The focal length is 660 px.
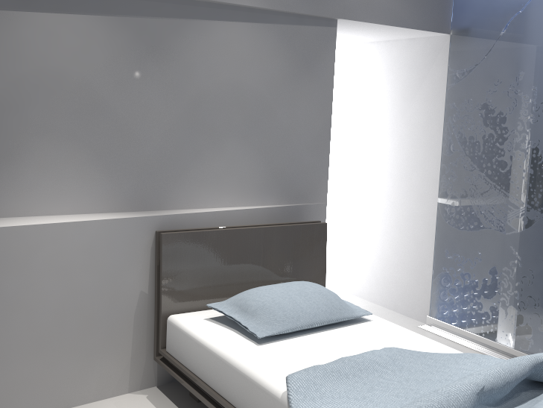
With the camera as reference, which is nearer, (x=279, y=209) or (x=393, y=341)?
(x=393, y=341)

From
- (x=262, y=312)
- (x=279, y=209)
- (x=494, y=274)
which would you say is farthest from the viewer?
(x=494, y=274)

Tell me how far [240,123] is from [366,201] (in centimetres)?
185

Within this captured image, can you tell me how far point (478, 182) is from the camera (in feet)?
14.0

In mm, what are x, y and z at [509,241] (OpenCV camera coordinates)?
(1445, 225, 4107)

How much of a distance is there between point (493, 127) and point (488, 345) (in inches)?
54.1

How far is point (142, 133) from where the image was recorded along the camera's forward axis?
334 centimetres

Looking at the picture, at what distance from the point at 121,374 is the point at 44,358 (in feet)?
1.40

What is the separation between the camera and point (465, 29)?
14.1 feet

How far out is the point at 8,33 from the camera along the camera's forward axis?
9.55ft

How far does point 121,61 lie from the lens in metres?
3.22

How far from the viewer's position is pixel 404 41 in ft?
15.7

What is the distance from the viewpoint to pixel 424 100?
15.3 feet

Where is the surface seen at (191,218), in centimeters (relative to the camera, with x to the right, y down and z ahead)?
(-42, 8, 344)

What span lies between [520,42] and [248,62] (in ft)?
5.43

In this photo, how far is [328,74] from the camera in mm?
3932

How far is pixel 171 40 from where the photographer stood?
335 centimetres

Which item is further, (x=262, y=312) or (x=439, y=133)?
(x=439, y=133)

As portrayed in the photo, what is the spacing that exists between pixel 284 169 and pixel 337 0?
1.04m

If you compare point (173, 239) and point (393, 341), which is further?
point (173, 239)

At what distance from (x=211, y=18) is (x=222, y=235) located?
1.15 metres

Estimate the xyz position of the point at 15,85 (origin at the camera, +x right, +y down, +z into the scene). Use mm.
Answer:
(-1175, -543, 2962)

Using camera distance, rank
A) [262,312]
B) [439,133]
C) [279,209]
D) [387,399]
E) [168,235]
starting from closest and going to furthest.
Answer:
[387,399] < [262,312] < [168,235] < [279,209] < [439,133]
